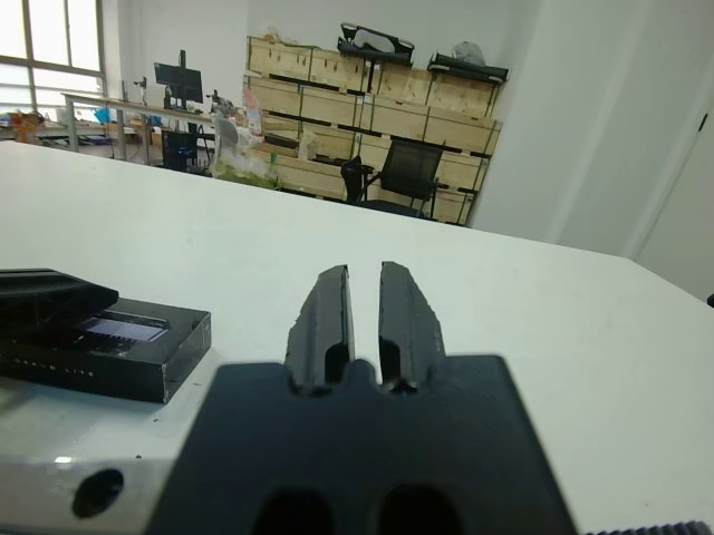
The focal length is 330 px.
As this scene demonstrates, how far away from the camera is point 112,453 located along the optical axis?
14.1 cm

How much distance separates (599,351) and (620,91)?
8.914 feet

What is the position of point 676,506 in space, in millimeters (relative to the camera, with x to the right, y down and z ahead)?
(160, 115, 164)

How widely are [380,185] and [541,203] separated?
1.230 meters

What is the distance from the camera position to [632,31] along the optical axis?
6.686 feet

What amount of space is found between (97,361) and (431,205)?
284.6 centimetres

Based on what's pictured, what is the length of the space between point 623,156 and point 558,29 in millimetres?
955

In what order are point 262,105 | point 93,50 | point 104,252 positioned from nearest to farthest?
1. point 104,252
2. point 262,105
3. point 93,50

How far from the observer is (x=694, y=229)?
2.033 meters

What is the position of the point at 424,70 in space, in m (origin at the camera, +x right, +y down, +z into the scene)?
(0.436, -1.677, 2.572)

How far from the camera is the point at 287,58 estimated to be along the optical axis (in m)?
2.714

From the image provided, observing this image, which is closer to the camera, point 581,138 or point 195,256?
point 195,256

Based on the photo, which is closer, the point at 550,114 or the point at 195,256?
the point at 195,256

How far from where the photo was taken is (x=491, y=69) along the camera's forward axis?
2.451 m

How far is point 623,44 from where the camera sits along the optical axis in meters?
2.072

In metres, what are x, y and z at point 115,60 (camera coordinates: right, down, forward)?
(-2.674, -2.384, 3.411)

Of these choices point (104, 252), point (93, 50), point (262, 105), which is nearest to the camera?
point (104, 252)

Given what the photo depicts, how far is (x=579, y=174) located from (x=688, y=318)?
2.369m

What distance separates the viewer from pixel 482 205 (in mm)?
2612

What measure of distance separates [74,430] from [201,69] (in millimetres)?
4029

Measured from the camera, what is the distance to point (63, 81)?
139.21 inches

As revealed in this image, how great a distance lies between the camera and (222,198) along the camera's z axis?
600mm

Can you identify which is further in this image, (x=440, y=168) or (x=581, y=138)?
(x=440, y=168)
